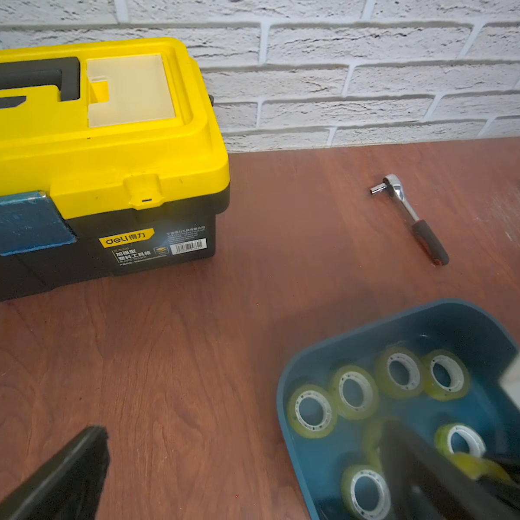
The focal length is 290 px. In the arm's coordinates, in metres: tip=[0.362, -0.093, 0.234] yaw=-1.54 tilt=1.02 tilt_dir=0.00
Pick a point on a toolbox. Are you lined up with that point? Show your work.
Toolbox: pixel (32, 170)
Where the gripper would land, going straight down: (236, 450)
Gap right in the image ≈ -0.158 m
Gap up in the image ≈ 0.164 m
Image right, in the arm's axes = (cos(yaw), sin(yaw)) = (cos(-1.54), sin(-1.54)) = (0.031, -1.000)
Image up, in the arm's axes = (-sin(yaw), cos(yaw)) = (1.000, 0.031)
Move = gap right × image right + gap up × image up = -0.158 × (0.031, -1.000) + 0.164 × (1.000, 0.031) = (0.159, 0.163) m
Goal = tip + move = (0.362, -0.093) + (0.159, 0.163) = (0.521, 0.070) m
Distance to move = √(0.159² + 0.163²) = 0.228 m
Lined up (within 0.02 m)? 0.228 ≥ 0.02, so no
